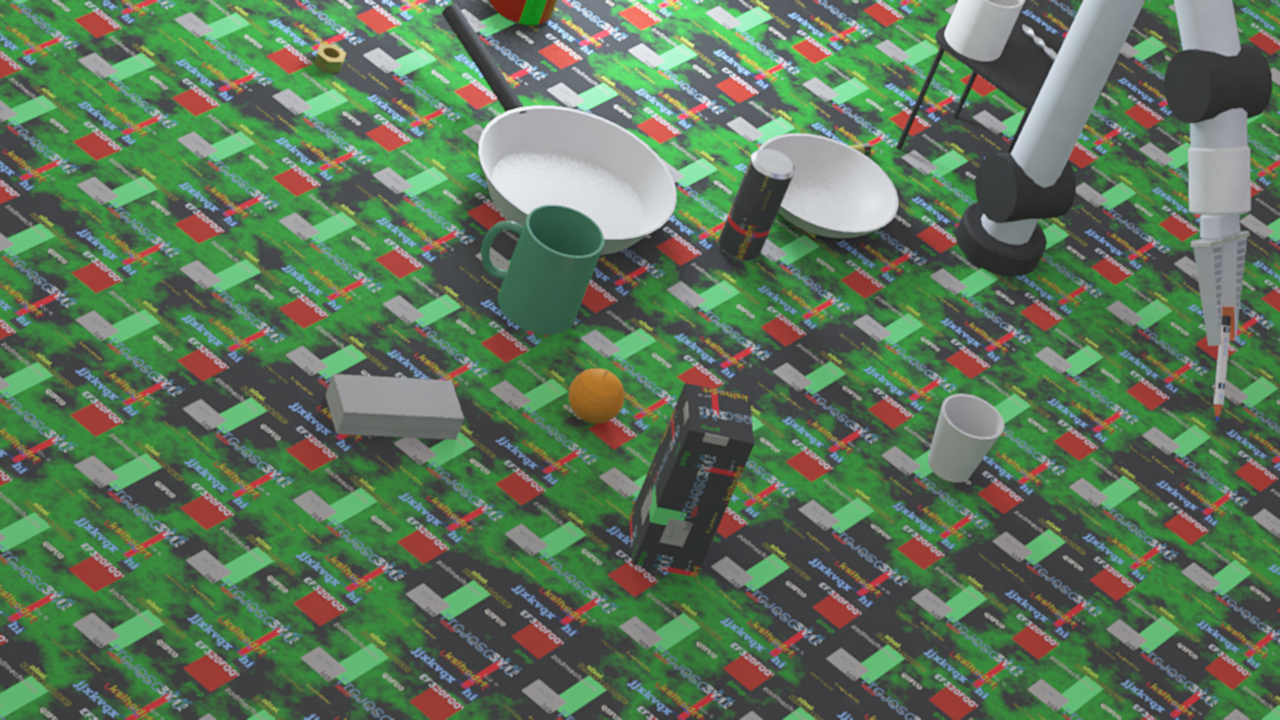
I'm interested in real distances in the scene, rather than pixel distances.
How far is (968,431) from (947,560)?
0.19m

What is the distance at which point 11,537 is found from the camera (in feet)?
13.26

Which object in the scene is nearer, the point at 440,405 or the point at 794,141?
the point at 440,405

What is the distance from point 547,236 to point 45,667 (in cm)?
91.0

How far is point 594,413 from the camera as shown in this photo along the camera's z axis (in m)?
4.42

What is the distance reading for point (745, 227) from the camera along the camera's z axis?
15.512 ft

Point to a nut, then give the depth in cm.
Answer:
(329, 58), 478.7 cm

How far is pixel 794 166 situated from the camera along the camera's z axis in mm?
4916

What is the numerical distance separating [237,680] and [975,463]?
3.211 ft

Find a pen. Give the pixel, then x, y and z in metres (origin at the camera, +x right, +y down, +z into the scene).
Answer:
(1222,364), at (0.660, 0.005, 4.596)

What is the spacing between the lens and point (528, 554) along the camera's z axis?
4259mm

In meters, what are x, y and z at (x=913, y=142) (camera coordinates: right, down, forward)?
(0.341, -0.271, 5.061)

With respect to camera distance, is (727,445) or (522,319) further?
(522,319)

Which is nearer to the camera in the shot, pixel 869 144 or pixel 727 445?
pixel 727 445

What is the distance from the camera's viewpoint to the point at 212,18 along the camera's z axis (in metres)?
4.80

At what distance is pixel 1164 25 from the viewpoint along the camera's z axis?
5456 mm

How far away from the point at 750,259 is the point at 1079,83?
1.431 feet

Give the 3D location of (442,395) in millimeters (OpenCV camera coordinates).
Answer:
(-212, 38, 4359)

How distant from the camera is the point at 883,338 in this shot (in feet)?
15.53
